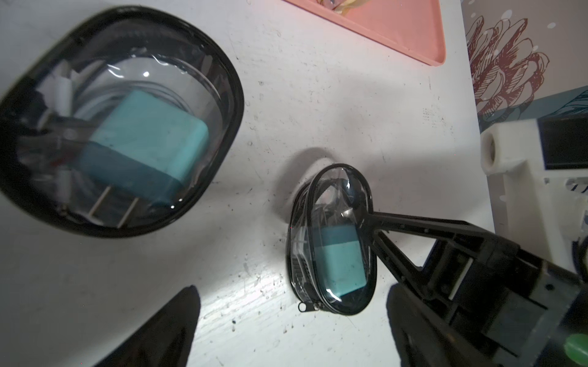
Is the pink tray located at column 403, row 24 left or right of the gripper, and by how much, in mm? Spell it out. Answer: one hundred sixty-one millimetres right
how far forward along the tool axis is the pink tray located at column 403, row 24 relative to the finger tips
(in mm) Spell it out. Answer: three hundred millimetres
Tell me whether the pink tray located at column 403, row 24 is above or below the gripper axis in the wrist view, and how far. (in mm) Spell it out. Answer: one hundred forty millimetres up
